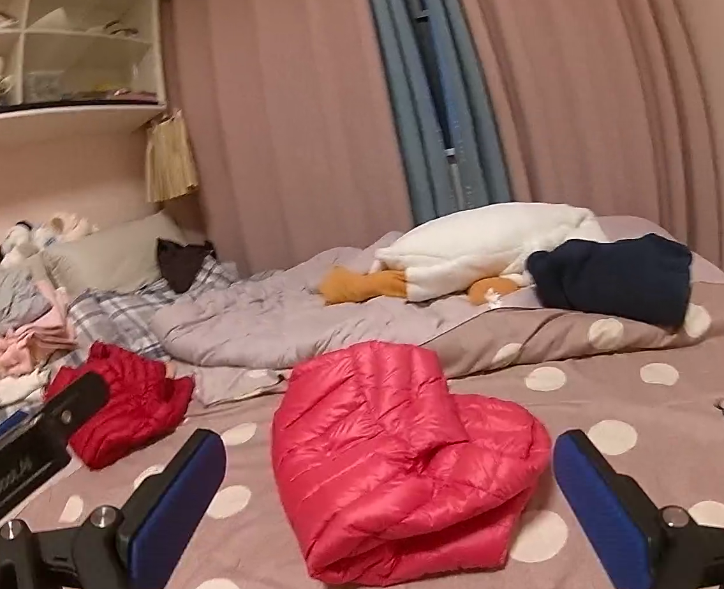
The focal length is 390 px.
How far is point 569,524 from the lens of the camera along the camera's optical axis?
287 millimetres

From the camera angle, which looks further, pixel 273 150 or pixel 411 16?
pixel 273 150

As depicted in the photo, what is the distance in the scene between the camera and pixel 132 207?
1.587 meters

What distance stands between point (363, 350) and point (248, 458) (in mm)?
271

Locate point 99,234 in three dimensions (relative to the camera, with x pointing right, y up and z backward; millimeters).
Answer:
(-1029, 249, -1269)

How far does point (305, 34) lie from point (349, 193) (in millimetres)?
710

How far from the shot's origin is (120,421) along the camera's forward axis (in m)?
0.607

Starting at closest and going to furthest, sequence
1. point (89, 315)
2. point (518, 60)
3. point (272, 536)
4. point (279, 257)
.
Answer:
point (272, 536), point (89, 315), point (518, 60), point (279, 257)

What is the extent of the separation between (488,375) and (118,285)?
1239mm

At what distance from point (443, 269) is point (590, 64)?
38.30 inches

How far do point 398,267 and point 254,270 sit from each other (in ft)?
3.367

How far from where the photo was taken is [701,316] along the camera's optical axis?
1.568ft

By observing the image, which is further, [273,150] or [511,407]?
[273,150]

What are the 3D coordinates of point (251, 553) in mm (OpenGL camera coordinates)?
(-127, -278, -347)

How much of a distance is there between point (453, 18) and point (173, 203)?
1.495 meters

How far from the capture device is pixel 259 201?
63.53 inches

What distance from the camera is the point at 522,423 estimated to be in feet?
1.216

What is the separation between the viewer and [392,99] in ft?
4.249

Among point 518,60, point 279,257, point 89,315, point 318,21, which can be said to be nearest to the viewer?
point 89,315

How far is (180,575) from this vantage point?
0.319m

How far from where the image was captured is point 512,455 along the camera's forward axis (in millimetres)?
327

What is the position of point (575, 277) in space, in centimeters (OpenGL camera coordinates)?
(36.4, 3.4, -60.1)
